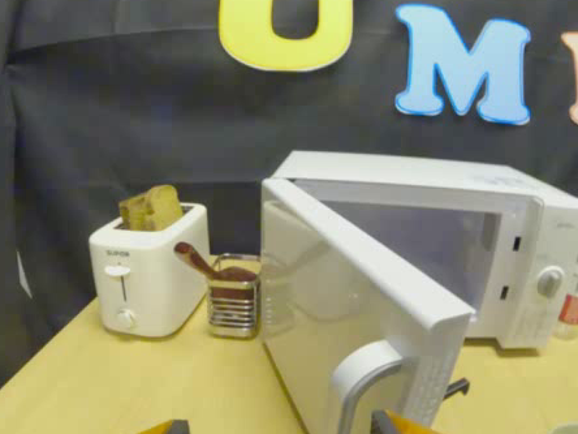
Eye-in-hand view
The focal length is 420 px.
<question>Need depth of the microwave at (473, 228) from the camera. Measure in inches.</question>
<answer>Somewhere near 23.6 inches.</answer>
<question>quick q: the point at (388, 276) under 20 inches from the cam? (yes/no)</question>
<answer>yes</answer>
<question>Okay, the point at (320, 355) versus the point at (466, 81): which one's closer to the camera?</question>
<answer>The point at (320, 355), by the look of it.</answer>
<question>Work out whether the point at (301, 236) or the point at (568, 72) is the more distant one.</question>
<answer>The point at (568, 72) is further away.</answer>
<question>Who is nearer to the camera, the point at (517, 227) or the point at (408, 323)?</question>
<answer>Pretty sure it's the point at (408, 323).</answer>
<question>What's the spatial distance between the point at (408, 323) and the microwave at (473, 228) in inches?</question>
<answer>~17.8 inches</answer>
